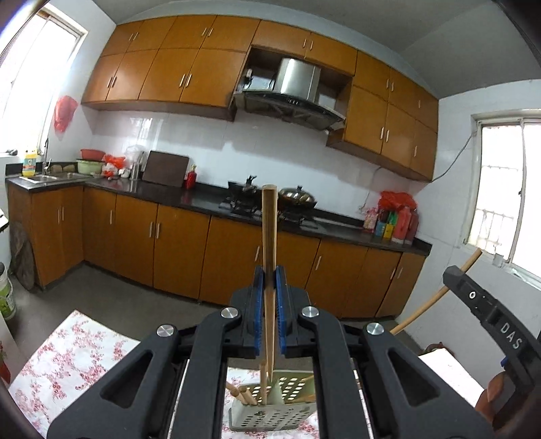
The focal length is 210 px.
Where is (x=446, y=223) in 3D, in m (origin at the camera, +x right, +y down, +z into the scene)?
(1.609, 0.033, 1.396)

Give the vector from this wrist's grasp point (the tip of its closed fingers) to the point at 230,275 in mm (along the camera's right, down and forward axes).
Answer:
(-274, 356, 1274)

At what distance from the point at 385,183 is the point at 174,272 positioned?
85.13 inches

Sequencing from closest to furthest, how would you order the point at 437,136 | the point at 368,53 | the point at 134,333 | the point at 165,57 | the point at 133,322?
the point at 134,333, the point at 133,322, the point at 165,57, the point at 368,53, the point at 437,136

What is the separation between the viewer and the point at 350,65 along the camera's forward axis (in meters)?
1.346

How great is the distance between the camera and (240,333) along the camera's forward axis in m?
0.069

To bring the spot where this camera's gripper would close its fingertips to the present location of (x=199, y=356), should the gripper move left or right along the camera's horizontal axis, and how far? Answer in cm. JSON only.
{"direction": "left", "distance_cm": 2.2}

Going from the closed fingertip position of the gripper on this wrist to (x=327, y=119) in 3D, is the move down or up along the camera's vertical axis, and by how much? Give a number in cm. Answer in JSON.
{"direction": "up", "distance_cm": 81.3}

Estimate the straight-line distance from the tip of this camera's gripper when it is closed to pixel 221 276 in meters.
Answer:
1.363

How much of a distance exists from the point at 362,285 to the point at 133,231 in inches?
71.25

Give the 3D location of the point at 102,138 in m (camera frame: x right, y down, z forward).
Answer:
(-1.817, -0.882, 1.588)

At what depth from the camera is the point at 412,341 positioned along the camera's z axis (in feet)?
4.509

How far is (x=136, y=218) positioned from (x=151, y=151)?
0.757 m

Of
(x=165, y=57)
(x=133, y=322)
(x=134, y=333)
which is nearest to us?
(x=134, y=333)

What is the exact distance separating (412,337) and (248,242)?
179.5cm

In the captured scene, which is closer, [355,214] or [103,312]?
[103,312]

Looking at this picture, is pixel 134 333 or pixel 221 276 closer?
pixel 134 333

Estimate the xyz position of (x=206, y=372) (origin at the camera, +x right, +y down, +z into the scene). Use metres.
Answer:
(-0.019, 0.045, 0.047)

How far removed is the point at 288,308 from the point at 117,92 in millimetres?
2096

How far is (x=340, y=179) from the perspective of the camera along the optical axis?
1918 millimetres

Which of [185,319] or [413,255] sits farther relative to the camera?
[413,255]

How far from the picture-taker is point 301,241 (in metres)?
1.397

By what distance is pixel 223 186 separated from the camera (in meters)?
1.828

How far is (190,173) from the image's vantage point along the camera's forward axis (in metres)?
1.704

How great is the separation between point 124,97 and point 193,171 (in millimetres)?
977

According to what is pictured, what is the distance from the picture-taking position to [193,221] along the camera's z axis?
51.10 inches

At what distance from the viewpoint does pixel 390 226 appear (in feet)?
5.966
